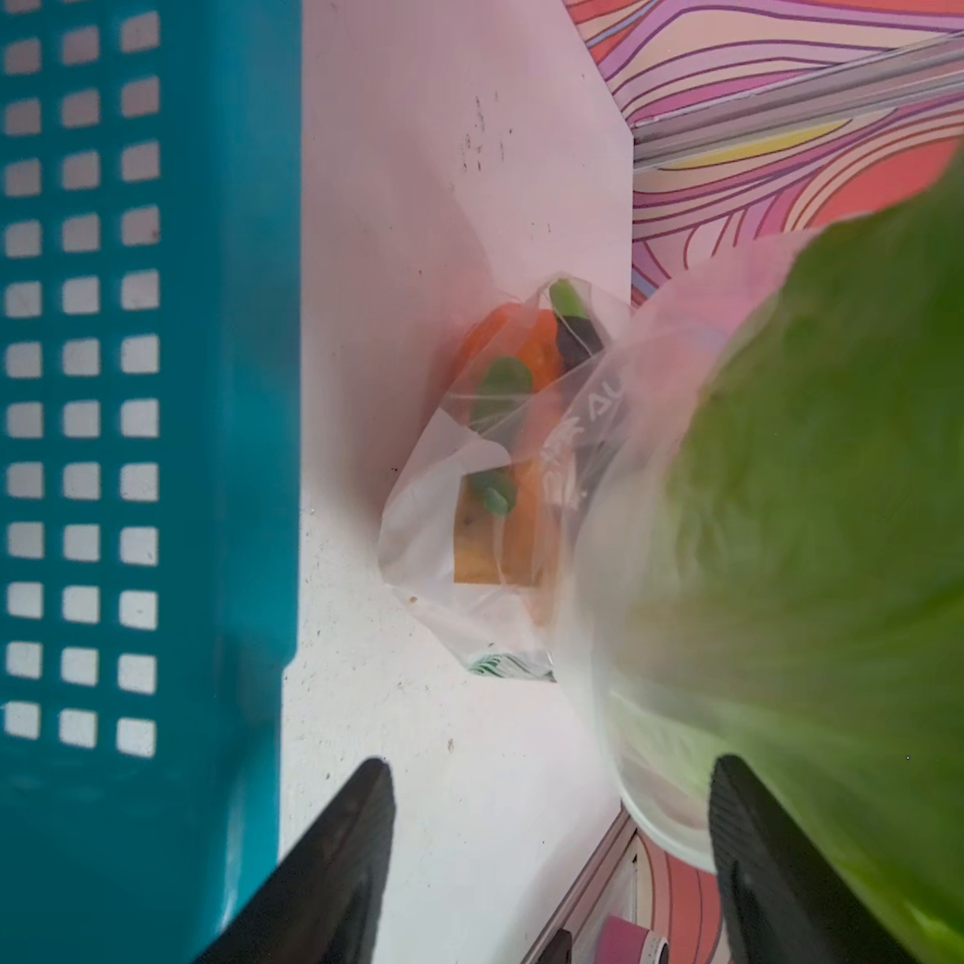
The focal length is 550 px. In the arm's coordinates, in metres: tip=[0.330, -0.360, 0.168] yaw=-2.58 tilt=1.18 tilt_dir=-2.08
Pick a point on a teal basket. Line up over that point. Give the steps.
Teal basket: pixel (35, 164)
Going straight down, the gripper lands at: (68, 667)
Gap right in the picture: about -0.033 m
Gap up in the picture: about 0.103 m
Picture right, in the arm's axes = (cos(yaw), sin(yaw)) = (cos(-2.58), sin(-2.58)) = (-0.846, -0.533)
Picture up, in the arm's axes = (-sin(yaw), cos(yaw)) = (0.533, -0.846)
Move = gap right * picture right + gap up * picture up = -0.033 * (-0.846, -0.533) + 0.103 * (0.533, -0.846) = (0.083, -0.070) m
Target = tip + move = (0.330, -0.360) + (0.083, -0.070) = (0.413, -0.430) m
Length of the move = sqrt(0.083^2 + (-0.070)^2) = 0.109 m
Already lined up (within 0.02 m)? 0.109 >= 0.02, so no
